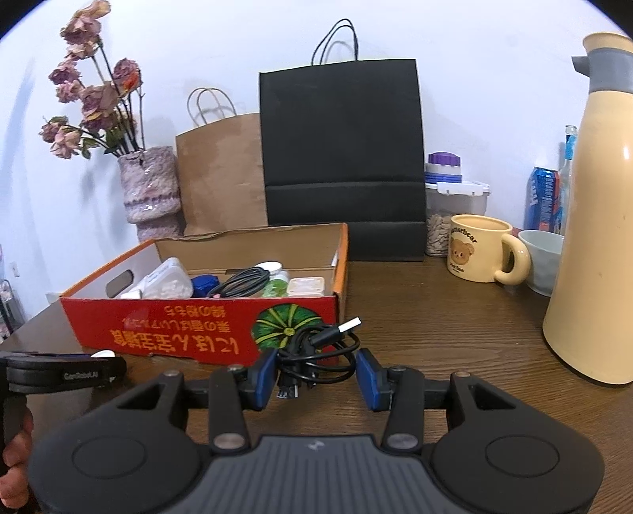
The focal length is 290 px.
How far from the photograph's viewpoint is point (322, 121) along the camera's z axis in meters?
0.398

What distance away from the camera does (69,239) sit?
0.743m

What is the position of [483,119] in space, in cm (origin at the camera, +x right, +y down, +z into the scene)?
(31.7, -31.8, 42.9)

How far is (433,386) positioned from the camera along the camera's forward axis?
3.57 inches

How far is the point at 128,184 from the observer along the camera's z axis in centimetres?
47.6

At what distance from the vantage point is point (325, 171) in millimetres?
428

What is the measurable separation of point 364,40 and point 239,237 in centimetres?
44.2

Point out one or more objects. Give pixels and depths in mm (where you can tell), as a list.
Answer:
- bear mug (481,252): 348 mm
- coiled black USB cable (317,348)

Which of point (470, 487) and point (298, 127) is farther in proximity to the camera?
point (298, 127)

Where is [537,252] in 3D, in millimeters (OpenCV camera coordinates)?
(276, -42, 291)

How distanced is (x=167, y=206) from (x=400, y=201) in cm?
44.3

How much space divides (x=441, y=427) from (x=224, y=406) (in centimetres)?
15.0

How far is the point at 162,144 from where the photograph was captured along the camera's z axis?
559mm

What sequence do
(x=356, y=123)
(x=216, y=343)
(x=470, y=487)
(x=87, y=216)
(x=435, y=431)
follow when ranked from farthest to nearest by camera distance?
(x=87, y=216), (x=356, y=123), (x=216, y=343), (x=435, y=431), (x=470, y=487)

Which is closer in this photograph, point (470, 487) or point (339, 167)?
point (470, 487)

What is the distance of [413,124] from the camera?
368 millimetres

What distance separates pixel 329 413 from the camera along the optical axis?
0.649ft
